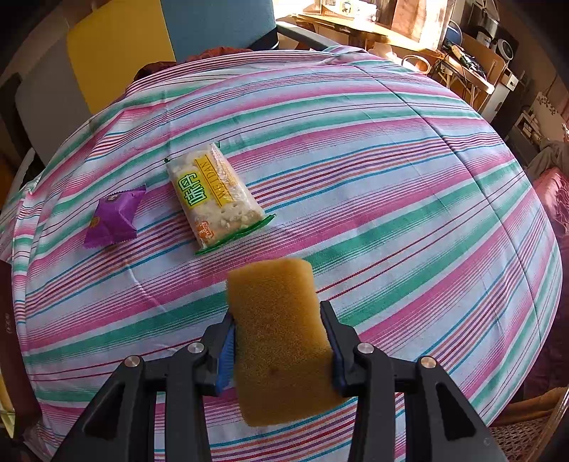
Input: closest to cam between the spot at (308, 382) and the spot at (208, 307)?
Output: The spot at (308, 382)
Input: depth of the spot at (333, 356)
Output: 78 mm
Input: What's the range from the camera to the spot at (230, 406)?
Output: 111 mm
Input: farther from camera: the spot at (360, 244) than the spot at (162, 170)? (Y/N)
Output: N
